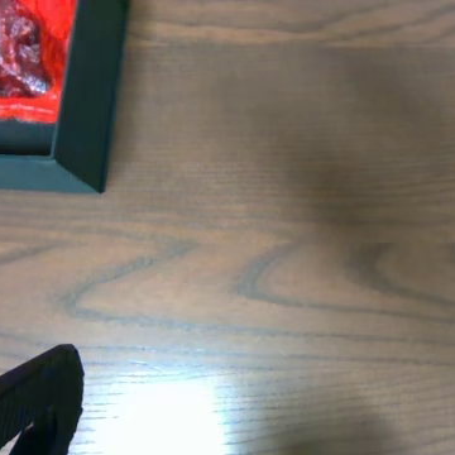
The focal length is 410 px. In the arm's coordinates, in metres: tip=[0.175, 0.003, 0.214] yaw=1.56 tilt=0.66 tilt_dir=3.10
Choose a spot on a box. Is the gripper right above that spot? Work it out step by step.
Box: pixel (63, 158)
Going straight down, the gripper lands at: (266, 338)
Gap right in the image ≈ -0.135 m
Gap up in the image ≈ 0.115 m
Image right, in the arm's axes = (cos(yaw), sin(yaw)) = (cos(1.56), sin(1.56)) = (0.011, 1.000)
Image up, in the arm's axes = (-sin(yaw), cos(yaw)) = (-1.000, 0.011)
Move = gap right · image right + gap up · image up = -0.135 · (0.011, 1.000) + 0.115 · (-1.000, 0.011) = (-0.116, -0.134) m
New position = tip + move = (0.175, 0.003) + (-0.116, -0.134) = (0.059, -0.131) m
Length of the move = √((-0.116)² + (-0.134)²) = 0.177 m
Lined up (within 0.02 m)? 0.177 ≥ 0.02, so no
